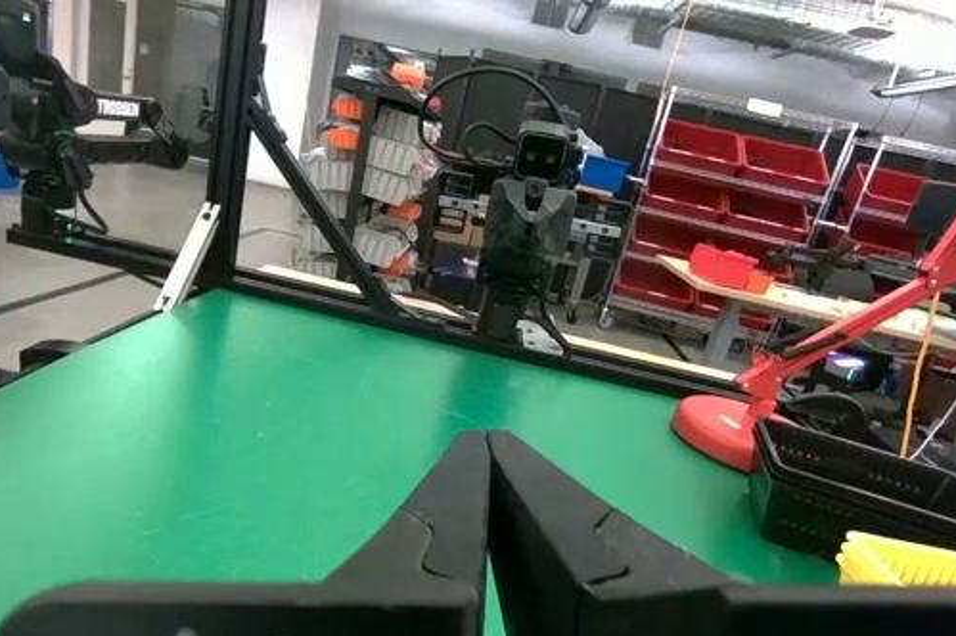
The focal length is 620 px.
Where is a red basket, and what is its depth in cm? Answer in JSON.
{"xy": [788, 165], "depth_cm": 365.8}
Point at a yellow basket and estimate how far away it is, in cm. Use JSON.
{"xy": [876, 562], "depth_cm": 32.0}
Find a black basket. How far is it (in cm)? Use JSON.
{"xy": [830, 487], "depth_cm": 42.5}
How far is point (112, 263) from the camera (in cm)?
78.6
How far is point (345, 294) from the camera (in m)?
0.792
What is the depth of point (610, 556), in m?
0.062
